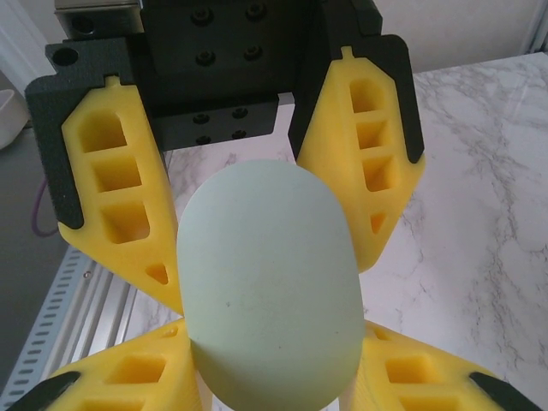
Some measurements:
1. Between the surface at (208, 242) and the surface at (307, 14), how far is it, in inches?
Straight line: 3.3 inches.
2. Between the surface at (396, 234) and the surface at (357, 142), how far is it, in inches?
Straight line: 13.8 inches.
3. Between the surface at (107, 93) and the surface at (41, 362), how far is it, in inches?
Straight line: 17.0 inches.
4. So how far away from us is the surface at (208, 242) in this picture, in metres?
Roughly 0.075 metres from the viewpoint.
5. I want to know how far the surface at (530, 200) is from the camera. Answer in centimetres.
Maybe 41.7 centimetres.
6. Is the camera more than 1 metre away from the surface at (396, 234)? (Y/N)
N
